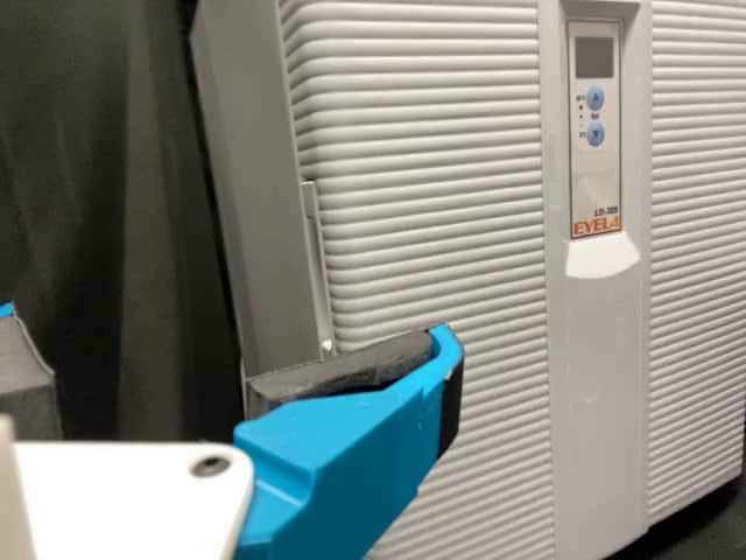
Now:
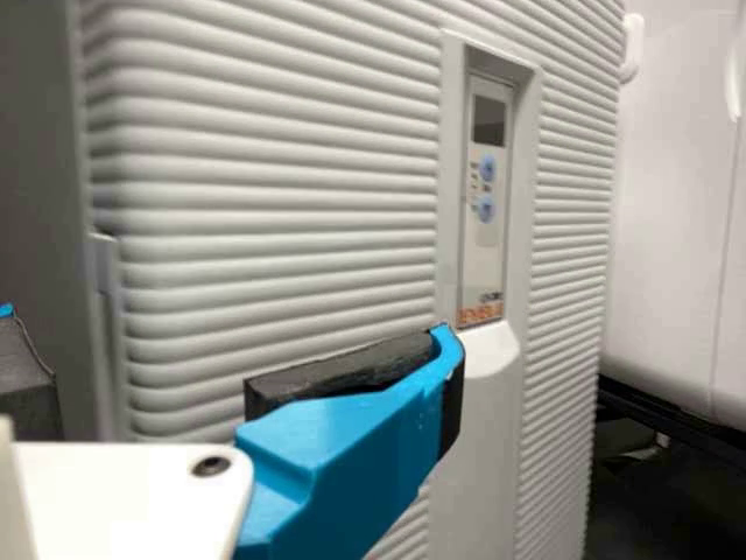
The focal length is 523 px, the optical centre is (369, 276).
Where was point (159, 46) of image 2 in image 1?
[329, 60]
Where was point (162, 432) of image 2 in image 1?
[349, 299]
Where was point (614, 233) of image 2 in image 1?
out of view
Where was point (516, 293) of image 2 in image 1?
[635, 205]
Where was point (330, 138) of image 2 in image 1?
[446, 97]
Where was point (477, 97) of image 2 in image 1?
[578, 39]
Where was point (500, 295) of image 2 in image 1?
[616, 209]
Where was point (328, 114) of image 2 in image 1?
[443, 81]
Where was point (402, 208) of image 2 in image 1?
[510, 141]
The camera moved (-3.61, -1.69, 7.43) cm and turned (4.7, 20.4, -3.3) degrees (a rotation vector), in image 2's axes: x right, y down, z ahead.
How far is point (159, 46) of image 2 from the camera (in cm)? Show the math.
In image 1: (329, 60)
Lens distortion: small
Without the rotation = (329, 60) rotated by (-4.7, -20.4, 3.3) degrees = (145, 84)
Parallax in y = 84 - 46 = 38 px
Pixels from centre = 84 - 276 = -192 px
Depth = (focal length * move down - pixels from centre * move ahead) / parallax = (523 * (-1.69) - (-192) * 7.43) / 38 = (-883.87 - (-1426.56)) / 38 = 542.69 / 38 = 14.3 cm
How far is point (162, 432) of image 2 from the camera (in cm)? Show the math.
In image 1: (349, 299)
Lens distortion: small
Without the rotation = (349, 299) rotated by (-4.7, -20.4, 3.3) degrees = (148, 339)
Parallax in y = 339 - 432 = -93 px
Pixels from centre = 339 - 276 = 63 px
Depth = (focal length * move down - pixels from centre * move ahead) / parallax = (523 * (-1.69) - 63 * 7.43) / (-93) = (-883.87 - 468.09) / (-93) = -1351.96 / (-93) = 14.5 cm
